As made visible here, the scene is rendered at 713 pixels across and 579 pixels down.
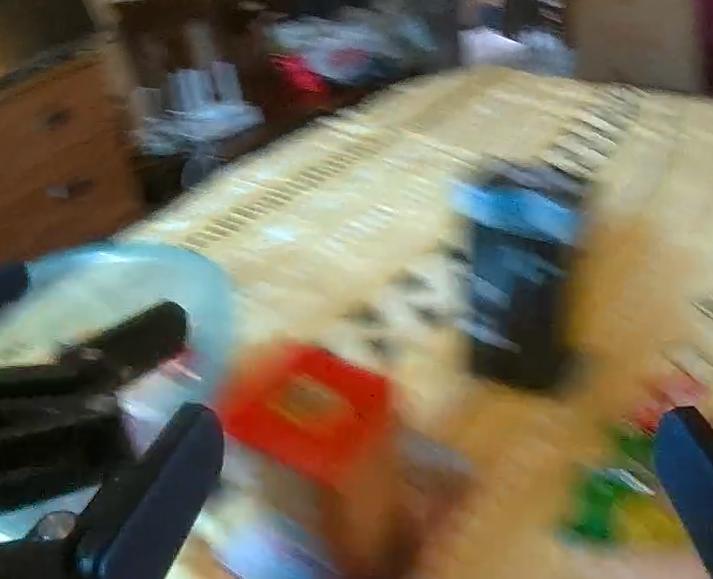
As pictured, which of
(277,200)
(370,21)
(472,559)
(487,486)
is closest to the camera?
(472,559)

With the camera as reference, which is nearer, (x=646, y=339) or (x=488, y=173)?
(x=488, y=173)

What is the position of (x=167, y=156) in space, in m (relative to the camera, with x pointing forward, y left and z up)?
(1.466, 0.559, 0.377)

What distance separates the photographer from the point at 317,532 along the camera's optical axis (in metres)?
0.269

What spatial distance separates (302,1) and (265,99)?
45.9cm

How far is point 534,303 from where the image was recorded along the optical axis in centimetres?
40.9

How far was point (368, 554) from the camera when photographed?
0.310 meters

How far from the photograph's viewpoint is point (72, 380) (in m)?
0.123

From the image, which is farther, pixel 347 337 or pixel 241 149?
pixel 241 149

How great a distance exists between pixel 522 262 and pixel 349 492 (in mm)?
230

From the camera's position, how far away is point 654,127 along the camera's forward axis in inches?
35.45

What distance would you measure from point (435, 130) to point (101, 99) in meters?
0.869

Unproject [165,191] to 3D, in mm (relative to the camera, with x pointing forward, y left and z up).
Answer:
(1537, 583, 288)

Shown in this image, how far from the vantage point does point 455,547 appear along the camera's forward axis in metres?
0.341

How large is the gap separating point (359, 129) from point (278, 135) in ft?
2.136

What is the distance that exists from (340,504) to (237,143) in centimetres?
149.9

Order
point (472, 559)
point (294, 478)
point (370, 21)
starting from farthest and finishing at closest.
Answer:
point (370, 21)
point (472, 559)
point (294, 478)

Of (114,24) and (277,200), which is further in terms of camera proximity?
(114,24)

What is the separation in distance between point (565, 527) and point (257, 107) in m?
1.668

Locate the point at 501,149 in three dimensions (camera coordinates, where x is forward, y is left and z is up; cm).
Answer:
(88.0, -24.8, 24.2)

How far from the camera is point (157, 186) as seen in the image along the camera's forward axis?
1518 mm

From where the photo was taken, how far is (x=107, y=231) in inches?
52.81

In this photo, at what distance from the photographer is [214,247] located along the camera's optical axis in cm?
73.8
